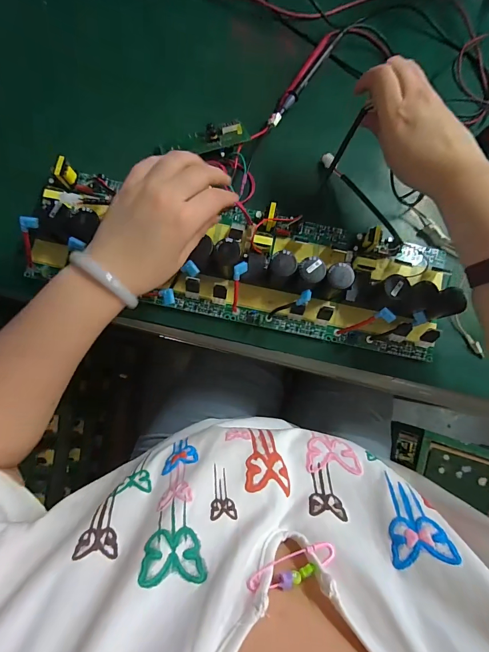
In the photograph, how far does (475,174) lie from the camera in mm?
282

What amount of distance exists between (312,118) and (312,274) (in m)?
0.217

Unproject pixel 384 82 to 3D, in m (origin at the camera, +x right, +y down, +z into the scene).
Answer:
(0.123, -0.214, 0.291)

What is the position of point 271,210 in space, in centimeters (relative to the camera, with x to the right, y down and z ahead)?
(3.1, -13.0, 37.3)

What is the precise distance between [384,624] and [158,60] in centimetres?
63.7

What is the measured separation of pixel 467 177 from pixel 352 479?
272mm

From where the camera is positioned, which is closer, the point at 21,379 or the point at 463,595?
the point at 463,595

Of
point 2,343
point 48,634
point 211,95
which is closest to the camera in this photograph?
point 48,634

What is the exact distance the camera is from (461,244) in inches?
11.96

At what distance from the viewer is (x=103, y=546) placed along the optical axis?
20.1cm

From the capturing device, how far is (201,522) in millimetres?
216

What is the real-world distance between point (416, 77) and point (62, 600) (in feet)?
1.503

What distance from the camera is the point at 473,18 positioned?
44.2 cm

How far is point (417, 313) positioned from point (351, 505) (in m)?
0.202

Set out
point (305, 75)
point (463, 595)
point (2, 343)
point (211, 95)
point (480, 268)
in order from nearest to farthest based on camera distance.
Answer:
point (463, 595), point (2, 343), point (480, 268), point (305, 75), point (211, 95)

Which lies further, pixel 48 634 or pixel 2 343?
pixel 2 343

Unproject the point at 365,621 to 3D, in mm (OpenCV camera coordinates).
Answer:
(67, 163, 182)

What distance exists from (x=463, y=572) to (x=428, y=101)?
356 millimetres

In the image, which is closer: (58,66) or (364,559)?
(364,559)

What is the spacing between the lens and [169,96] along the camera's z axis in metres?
0.492

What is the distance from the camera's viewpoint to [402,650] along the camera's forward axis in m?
0.172

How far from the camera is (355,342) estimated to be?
38.9 centimetres

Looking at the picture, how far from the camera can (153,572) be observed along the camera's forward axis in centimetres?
18.3
